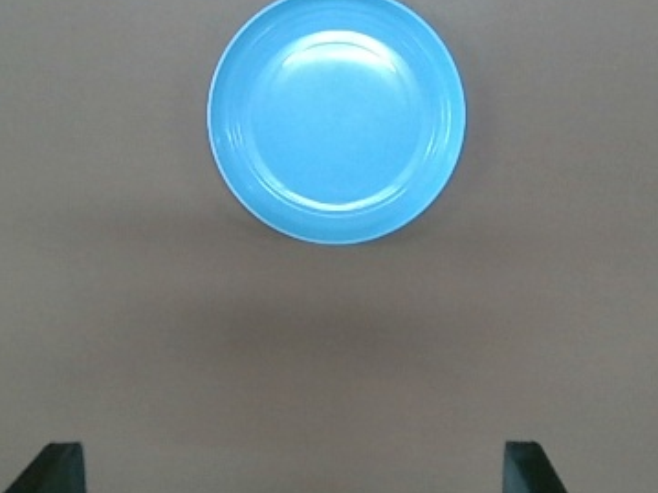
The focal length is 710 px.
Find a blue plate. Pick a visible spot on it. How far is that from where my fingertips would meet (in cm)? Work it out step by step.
Where the fingertips would meet: pixel (296, 458), depth ≈ 16.4 cm
Blue plate: pixel (338, 103), depth ≈ 56.1 cm
Ahead = object depth − fingertip depth = 56.1 − 16.4 = 39.7 cm
Right of the fingertips ≈ 0.8 cm
Down from the fingertips ≈ -13.0 cm
Straight-line distance = √(ahead² + right² + down²) = √(39.7² + 0.8² + (-13.0)²) = 41.8 cm
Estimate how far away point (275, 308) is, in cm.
59.5
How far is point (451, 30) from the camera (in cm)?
55.9
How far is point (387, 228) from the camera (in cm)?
56.1
